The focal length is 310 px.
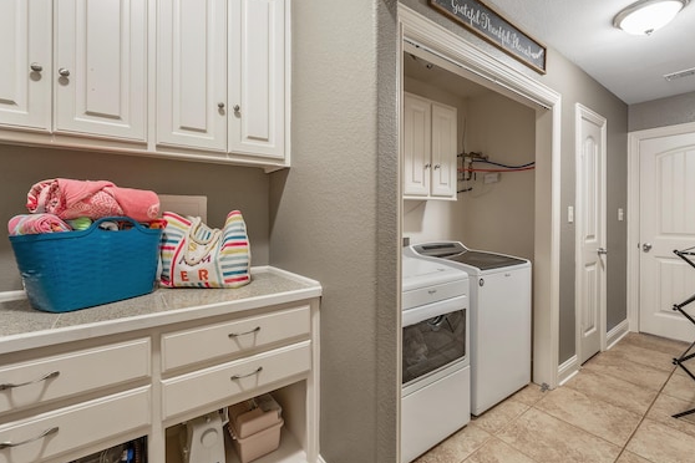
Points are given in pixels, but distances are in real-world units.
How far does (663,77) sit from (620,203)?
1.19 m

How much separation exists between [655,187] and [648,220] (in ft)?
1.13

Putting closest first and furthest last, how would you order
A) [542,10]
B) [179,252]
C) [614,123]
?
[179,252], [542,10], [614,123]

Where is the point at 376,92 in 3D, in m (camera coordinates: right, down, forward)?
(0.10, -0.48, 1.05)

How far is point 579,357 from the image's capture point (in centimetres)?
253

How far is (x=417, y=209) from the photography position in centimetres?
269

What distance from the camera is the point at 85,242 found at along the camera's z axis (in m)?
1.02

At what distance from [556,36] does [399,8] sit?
4.77 ft

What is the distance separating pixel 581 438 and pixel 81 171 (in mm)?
2815

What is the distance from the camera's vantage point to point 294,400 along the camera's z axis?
149 cm

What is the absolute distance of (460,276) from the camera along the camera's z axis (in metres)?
1.82

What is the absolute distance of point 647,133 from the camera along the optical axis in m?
3.11

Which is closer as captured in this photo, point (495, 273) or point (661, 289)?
point (495, 273)

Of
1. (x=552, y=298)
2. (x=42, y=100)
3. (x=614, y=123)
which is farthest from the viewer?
(x=614, y=123)

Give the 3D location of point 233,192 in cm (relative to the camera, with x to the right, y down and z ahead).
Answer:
(-61, -21, 166)

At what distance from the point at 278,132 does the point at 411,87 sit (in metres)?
1.65

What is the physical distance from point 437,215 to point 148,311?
2411mm

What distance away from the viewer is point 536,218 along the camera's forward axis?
2311 mm

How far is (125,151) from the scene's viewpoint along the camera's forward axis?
1197 mm

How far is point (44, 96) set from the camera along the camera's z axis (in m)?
1.02

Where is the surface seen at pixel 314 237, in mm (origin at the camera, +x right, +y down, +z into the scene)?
(-147, 22, 1394)

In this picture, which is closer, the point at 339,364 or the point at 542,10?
the point at 339,364

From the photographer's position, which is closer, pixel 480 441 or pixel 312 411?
pixel 312 411
